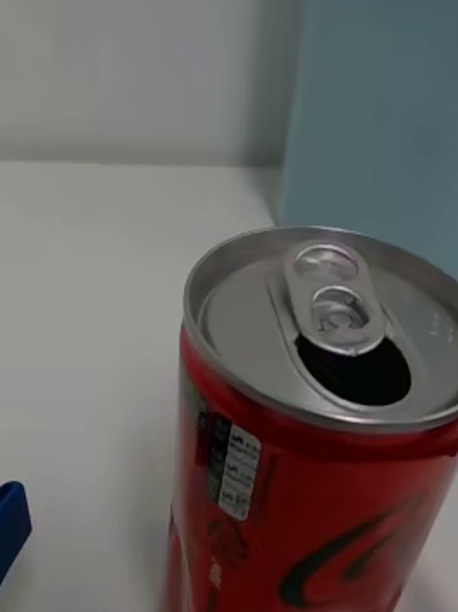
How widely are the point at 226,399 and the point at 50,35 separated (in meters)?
0.299

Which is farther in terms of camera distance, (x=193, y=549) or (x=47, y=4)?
(x=47, y=4)

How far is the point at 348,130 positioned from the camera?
0.911 ft

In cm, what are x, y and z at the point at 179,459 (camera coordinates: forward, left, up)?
(12.0, 0.8, -2.7)

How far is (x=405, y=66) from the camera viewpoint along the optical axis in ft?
0.818

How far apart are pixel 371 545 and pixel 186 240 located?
0.233 m

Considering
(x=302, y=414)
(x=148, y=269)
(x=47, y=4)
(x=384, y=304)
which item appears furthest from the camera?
(x=47, y=4)

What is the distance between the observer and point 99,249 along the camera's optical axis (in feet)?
1.024

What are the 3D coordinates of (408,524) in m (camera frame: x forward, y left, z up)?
(0.110, -0.030, -0.036)

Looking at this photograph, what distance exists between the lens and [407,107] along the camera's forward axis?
10.10 inches

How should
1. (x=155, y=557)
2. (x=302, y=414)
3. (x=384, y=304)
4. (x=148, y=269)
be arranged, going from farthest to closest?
1. (x=148, y=269)
2. (x=155, y=557)
3. (x=384, y=304)
4. (x=302, y=414)

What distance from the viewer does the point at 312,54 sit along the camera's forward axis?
28.6cm

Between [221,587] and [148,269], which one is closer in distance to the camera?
[221,587]

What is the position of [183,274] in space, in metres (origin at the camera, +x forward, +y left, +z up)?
(0.303, 0.020, 0.014)

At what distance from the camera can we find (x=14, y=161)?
14.94 inches

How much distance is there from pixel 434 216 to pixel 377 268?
16.2cm

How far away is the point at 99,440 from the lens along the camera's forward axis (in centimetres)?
22.1

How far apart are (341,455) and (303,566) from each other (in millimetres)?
26

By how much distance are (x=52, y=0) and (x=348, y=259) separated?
0.897ft

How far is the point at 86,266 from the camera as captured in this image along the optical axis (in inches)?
11.80

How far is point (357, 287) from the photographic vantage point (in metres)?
0.118

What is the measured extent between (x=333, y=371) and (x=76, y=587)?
112mm
